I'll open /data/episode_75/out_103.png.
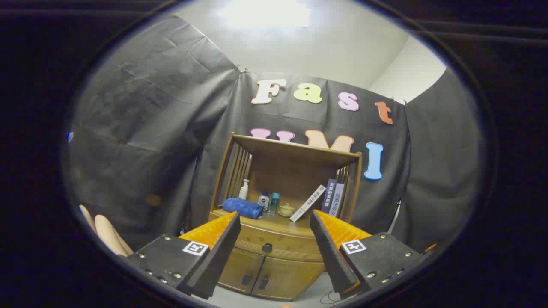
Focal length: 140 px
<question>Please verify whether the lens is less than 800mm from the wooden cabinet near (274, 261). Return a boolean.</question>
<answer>true</answer>
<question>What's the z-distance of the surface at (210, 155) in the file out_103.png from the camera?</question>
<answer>roughly 873mm</answer>
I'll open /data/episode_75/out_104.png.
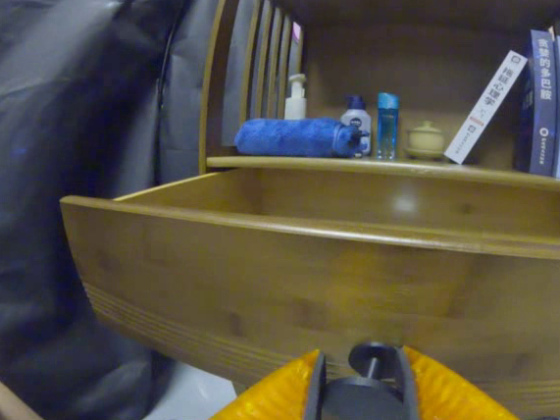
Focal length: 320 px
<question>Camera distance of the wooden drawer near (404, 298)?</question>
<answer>roughly 124mm</answer>
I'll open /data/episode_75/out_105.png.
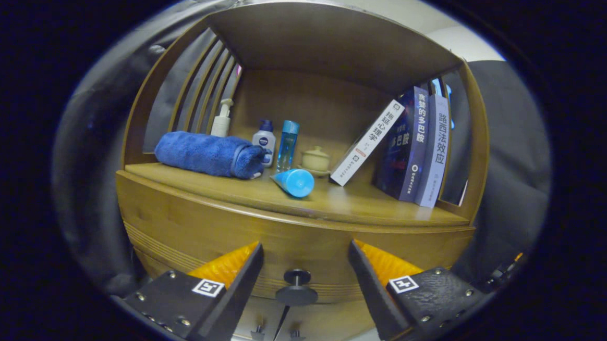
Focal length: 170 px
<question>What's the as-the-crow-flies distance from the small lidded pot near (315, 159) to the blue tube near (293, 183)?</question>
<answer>roughly 216mm</answer>
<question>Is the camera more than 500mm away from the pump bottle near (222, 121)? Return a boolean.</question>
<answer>false</answer>
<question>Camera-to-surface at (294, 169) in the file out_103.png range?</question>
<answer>roughly 825mm</answer>
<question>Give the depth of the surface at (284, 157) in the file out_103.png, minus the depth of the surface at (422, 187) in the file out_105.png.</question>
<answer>512mm</answer>
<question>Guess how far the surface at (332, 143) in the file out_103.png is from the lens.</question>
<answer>roughly 888mm</answer>
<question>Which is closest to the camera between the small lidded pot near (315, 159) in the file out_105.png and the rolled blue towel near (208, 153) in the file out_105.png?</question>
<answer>the rolled blue towel</answer>
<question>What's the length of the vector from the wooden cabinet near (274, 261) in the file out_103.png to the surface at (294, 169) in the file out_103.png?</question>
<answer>roughly 583mm</answer>
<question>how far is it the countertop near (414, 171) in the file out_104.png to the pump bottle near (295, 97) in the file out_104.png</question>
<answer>roughly 366mm</answer>
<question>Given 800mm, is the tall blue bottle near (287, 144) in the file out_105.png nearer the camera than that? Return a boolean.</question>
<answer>true</answer>
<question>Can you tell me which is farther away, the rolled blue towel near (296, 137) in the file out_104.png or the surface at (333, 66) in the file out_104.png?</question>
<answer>the surface at (333, 66) in the file out_104.png</answer>
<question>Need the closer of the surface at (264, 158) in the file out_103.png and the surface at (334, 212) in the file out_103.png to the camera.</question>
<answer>the surface at (334, 212) in the file out_103.png</answer>
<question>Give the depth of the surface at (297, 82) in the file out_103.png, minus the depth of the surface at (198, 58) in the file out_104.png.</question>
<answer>412mm</answer>
